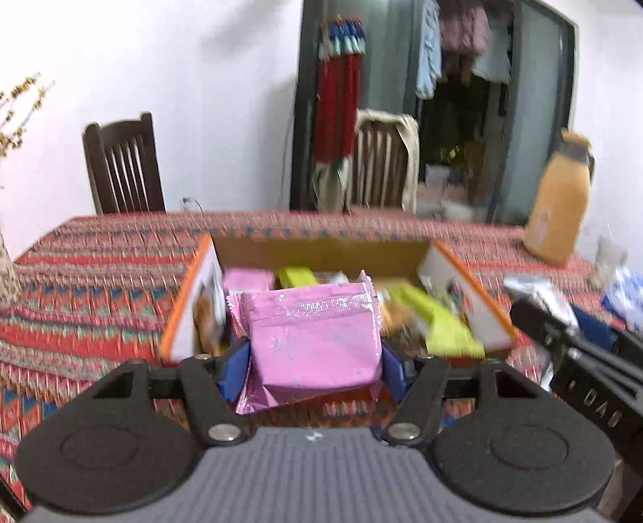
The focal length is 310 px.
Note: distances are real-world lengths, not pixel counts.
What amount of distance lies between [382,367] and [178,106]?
1.58m

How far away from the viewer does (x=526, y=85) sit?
1718 millimetres

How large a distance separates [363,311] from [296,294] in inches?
1.26

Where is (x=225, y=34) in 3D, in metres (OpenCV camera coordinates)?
(-0.558, -1.336, 1.382)

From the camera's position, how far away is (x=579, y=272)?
55.6 cm

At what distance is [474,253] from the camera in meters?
0.58

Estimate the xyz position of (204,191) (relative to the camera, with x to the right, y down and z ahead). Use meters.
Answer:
(-0.738, -0.444, 1.807)

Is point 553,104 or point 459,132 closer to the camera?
point 553,104

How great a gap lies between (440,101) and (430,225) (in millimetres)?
3247

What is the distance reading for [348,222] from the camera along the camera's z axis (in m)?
0.65

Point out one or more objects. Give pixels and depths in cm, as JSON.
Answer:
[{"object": "open cardboard box", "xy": [320, 252], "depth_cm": 42.6}, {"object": "pink snack packet", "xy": [315, 338], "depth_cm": 13.3}]

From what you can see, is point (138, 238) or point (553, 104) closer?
point (138, 238)

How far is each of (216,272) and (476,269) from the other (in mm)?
447

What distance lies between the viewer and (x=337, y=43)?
1.19m

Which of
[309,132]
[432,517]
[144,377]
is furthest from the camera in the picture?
[309,132]

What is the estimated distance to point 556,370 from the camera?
0.354 feet

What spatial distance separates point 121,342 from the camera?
29.1 centimetres

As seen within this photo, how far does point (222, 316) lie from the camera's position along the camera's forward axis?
10.35 inches
